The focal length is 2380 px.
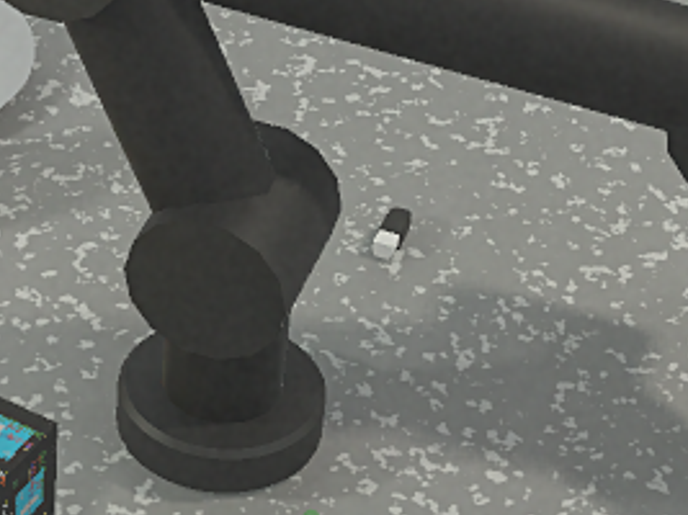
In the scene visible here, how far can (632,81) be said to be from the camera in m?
1.326

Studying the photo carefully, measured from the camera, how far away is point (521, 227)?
1625 millimetres

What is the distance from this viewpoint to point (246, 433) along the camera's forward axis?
138.8cm

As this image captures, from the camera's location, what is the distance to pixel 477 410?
4.843ft

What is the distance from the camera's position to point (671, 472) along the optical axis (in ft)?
4.758

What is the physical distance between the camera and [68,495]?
1383 mm
